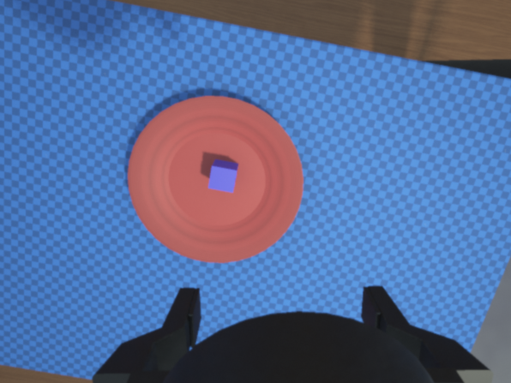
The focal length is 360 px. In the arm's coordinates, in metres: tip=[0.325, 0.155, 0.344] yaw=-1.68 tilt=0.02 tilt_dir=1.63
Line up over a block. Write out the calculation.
Block: pixel (223, 176)
Where the gripper would land: (269, 147)
Offset right in the image ~ -0.053 m
Offset up in the image ~ -0.028 m
Image right, in the arm's axes = (cos(yaw), sin(yaw)) = (cos(-1.68), sin(-1.68)) = (-0.109, -0.994)
Image up, in the arm's axes = (-sin(yaw), cos(yaw)) = (0.994, -0.109)
Move = offset right * image right + offset up * image up = -0.053 * (-0.109, -0.994) + (-0.028) * (0.994, -0.109) = (-0.022, 0.056) m
Goal = tip + move = (0.325, 0.155) + (-0.022, 0.056) = (0.303, 0.211) m
Distance to move = sqrt((-0.022)**2 + 0.056**2) = 0.060 m
Already lined up (within 0.02 m)? 0.060 >= 0.02, so no
